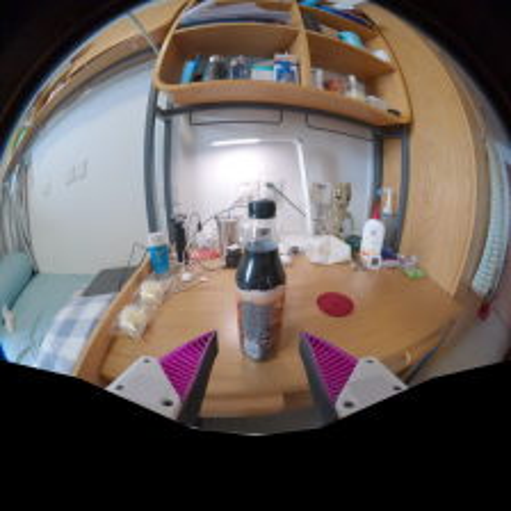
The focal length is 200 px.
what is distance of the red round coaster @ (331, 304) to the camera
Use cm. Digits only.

41.8

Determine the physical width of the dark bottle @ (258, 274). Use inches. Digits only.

2.3

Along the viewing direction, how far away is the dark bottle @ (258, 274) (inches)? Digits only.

9.0

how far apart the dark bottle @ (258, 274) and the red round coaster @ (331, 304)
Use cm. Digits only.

26.9

